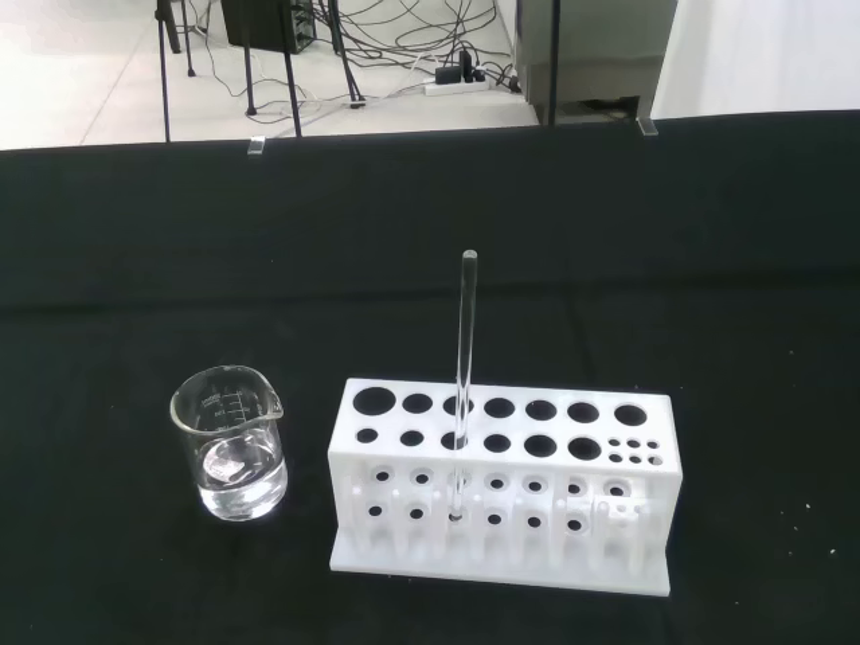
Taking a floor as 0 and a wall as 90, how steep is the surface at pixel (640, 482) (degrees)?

Roughly 83°

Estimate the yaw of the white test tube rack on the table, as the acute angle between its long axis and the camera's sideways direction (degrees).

Roughly 6°

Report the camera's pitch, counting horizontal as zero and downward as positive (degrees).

Roughly 41°

